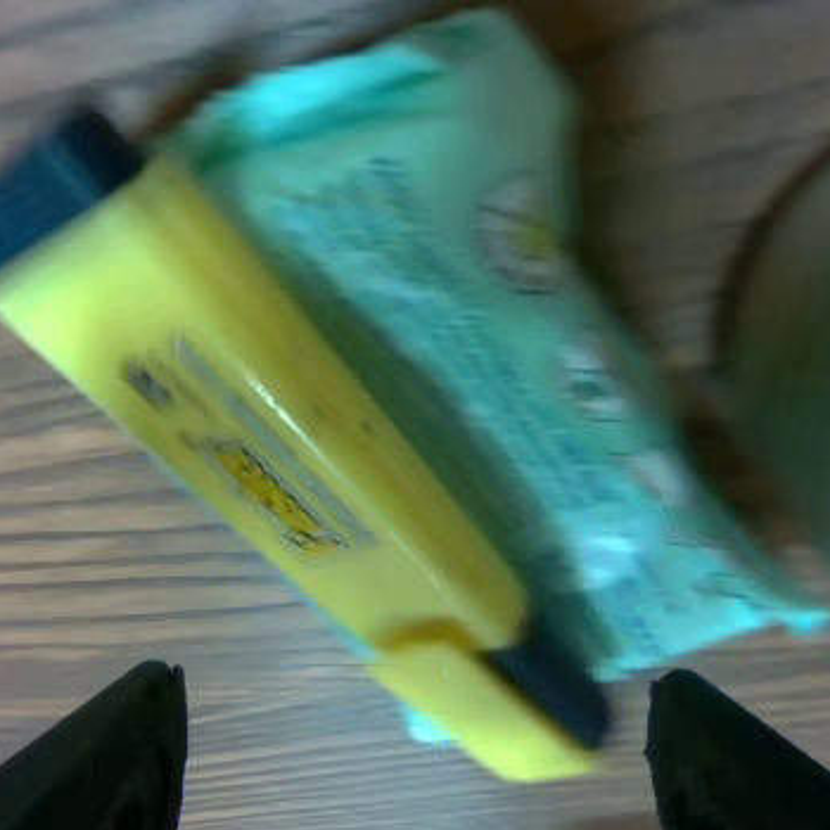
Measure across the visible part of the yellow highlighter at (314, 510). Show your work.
Real size ~ 11.0 cm
Opposite edges: (16, 151), (537, 779)
Apparent size = sqrt((537 - 16)**2 + (779 - 151)**2) = 816 px
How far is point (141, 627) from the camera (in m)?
0.160
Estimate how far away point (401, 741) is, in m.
0.175
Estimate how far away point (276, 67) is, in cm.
10.6
